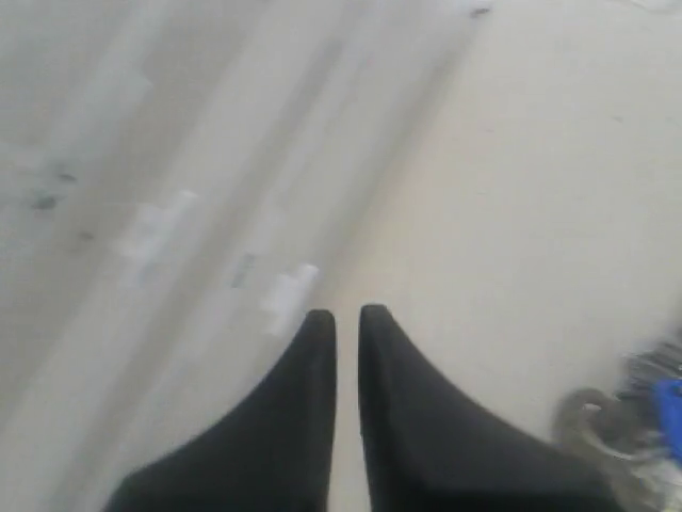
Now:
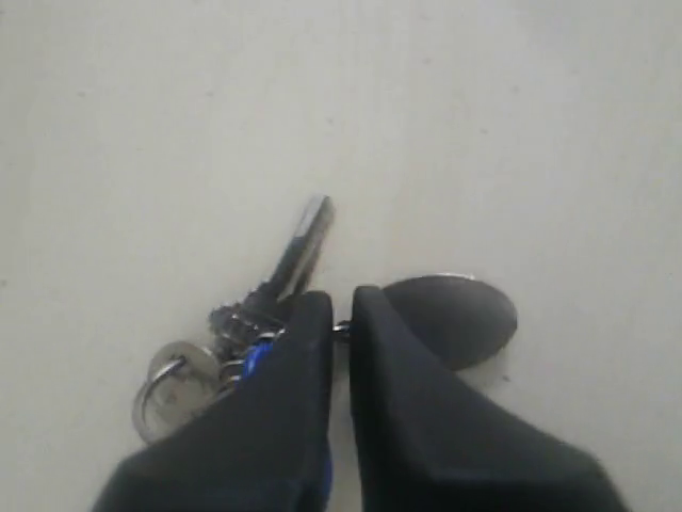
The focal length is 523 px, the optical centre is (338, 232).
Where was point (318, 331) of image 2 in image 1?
on the gripper
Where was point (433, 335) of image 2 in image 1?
out of view
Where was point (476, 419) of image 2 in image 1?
on the gripper
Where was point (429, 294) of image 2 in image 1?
out of view
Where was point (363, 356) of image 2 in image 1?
on the gripper
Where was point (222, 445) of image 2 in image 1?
on the gripper
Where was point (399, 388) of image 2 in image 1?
on the gripper
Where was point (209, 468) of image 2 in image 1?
on the gripper
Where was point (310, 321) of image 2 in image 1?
on the gripper
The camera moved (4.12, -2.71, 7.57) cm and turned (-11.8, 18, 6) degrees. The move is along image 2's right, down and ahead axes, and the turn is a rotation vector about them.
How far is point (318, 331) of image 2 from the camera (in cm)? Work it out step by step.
In image 1: it moves with the camera, so can't triangulate
Depth by eye ≈ 10.3 cm
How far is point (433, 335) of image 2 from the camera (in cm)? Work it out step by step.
In image 1: out of view, so can't triangulate
Depth by eye ≈ 12.3 cm
